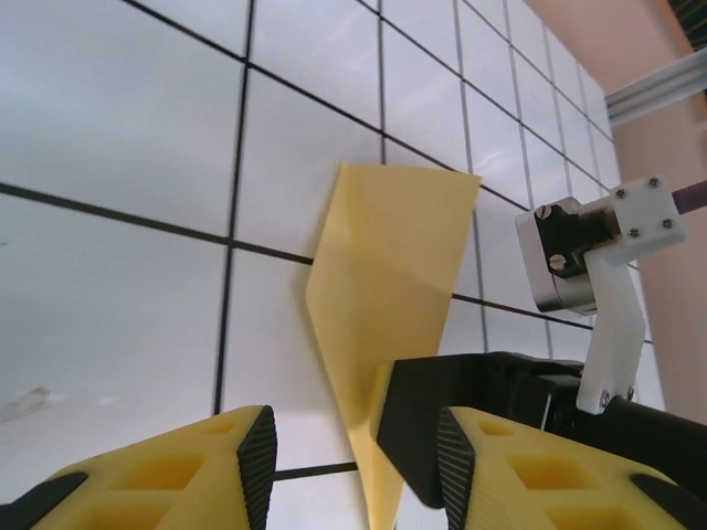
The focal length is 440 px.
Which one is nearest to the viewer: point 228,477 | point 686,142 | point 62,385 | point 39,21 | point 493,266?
point 228,477

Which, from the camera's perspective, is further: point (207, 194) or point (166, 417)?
point (207, 194)

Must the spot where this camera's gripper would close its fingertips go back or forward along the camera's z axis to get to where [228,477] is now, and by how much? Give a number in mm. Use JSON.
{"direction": "back", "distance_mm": 29}

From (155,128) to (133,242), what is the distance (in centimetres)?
5.2

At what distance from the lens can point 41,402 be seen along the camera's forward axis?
140 mm

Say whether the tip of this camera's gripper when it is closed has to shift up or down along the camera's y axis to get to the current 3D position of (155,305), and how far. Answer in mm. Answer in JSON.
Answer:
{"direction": "up", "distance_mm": 19}

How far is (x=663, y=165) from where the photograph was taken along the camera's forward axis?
665 millimetres

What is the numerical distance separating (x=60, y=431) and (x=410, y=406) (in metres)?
0.123

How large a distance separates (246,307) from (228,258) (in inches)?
0.92

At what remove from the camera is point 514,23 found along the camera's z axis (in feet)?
1.620

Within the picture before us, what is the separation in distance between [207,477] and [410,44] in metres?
0.347

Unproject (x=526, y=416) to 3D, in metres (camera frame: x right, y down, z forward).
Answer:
(0.051, 0.044, 0.127)

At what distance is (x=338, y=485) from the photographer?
207mm

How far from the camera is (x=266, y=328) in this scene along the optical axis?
20.1cm

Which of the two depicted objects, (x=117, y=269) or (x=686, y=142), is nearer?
(x=117, y=269)

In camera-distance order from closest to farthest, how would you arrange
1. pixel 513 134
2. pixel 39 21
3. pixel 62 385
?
pixel 62 385
pixel 39 21
pixel 513 134

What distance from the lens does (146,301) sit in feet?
0.554

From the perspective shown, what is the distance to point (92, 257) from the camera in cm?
16.0

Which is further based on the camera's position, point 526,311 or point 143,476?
point 526,311

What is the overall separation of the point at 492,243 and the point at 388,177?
0.417ft

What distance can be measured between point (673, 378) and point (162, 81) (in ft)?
2.291

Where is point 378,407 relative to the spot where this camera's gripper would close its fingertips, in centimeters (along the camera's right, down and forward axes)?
(1.0, 2.6, 9.3)

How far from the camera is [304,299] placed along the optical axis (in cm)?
21.8

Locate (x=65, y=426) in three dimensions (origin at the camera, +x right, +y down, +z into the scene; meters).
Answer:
(-0.095, 0.053, 0.143)

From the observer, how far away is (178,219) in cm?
18.4

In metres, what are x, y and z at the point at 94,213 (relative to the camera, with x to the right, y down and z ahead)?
(-0.097, -0.020, 0.163)

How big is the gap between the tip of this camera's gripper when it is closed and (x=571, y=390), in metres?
0.077
